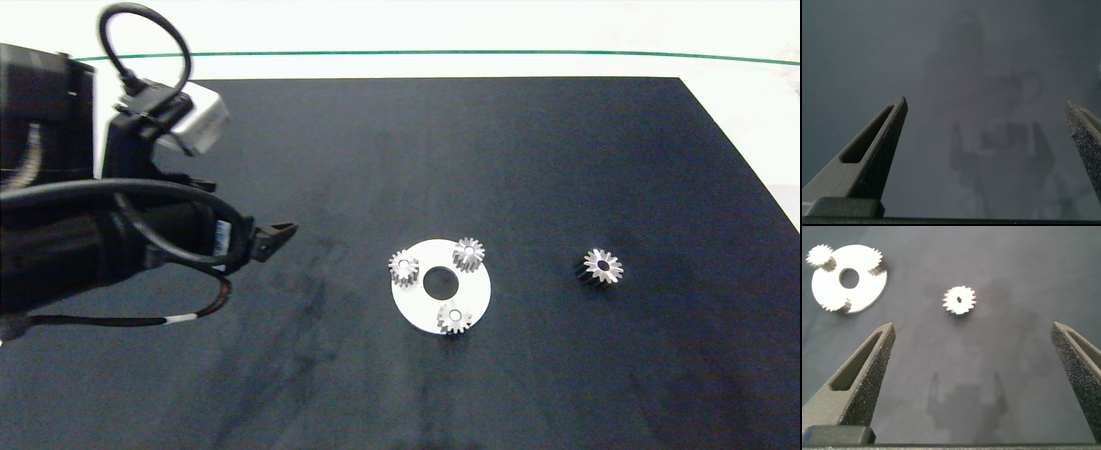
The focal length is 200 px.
> For this image, is the spot at <958, 150> less than 15cm away from the camera?
[A] No [B] Yes
A
> For this image, is the spot at <982, 71> less than 20cm away from the camera?
[A] Yes [B] No
B
> For this image, is the spot at <1016, 104> less than 60cm away from the camera?
[A] No [B] Yes
B
> For this image, is the spot at <861, 167> less than 3cm away from the camera?
[A] No [B] Yes
A
> For this image, is the spot at <1067, 165> less than 20cm away from the camera?
[A] Yes [B] No
B
> For this image, is the spot at <981, 90> less than 11cm away from the camera?
[A] No [B] Yes
A
> What's the distance to the spot at <874, 187> from the camera position?
[A] 5.5cm [B] 8.4cm [C] 3.6cm [D] 12.9cm
B
